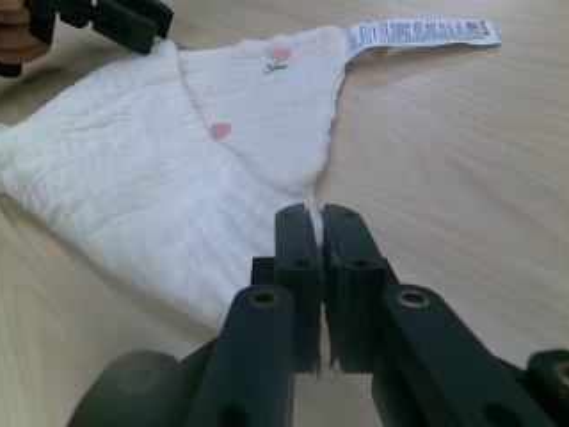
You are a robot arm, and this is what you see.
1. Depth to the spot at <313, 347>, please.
0.078 m
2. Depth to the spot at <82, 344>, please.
0.167 m
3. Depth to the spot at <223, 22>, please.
0.316 m
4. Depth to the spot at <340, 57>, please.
0.249 m
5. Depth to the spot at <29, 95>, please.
0.321 m
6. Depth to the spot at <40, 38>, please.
0.285 m
